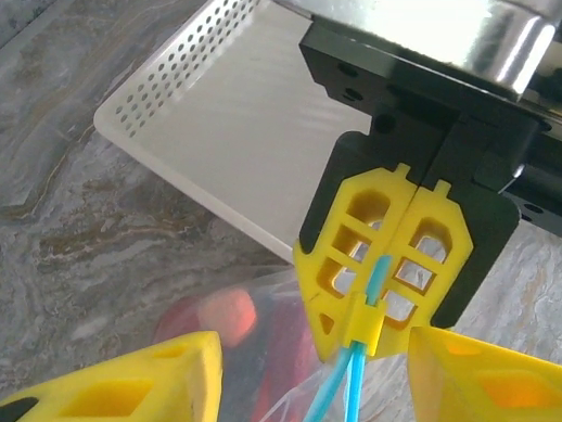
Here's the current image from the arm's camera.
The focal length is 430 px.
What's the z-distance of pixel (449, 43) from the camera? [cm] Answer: 8.3 cm.
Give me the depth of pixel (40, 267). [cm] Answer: 41.2 cm.
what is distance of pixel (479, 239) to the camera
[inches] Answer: 4.4 in.
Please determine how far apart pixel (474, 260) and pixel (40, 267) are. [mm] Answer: 410 mm.
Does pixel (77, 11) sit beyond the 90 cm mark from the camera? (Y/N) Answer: N.
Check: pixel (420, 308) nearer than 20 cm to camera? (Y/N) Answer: Y.
